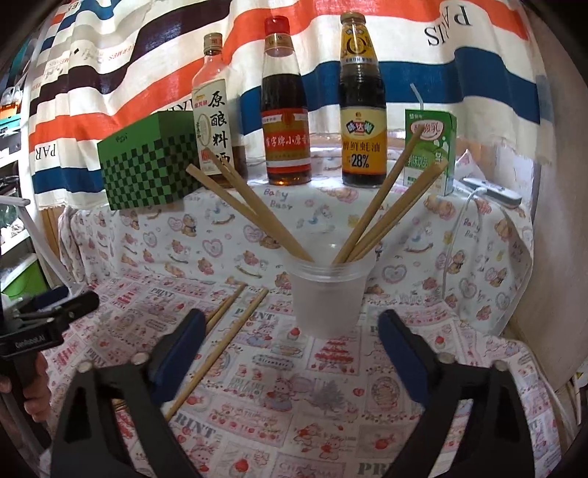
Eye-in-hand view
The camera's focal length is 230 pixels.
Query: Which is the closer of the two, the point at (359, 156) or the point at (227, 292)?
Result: the point at (359, 156)
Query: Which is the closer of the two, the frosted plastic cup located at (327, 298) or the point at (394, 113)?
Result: the frosted plastic cup located at (327, 298)
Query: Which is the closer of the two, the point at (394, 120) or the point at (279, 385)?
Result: the point at (279, 385)
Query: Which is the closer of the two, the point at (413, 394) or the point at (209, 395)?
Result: the point at (413, 394)
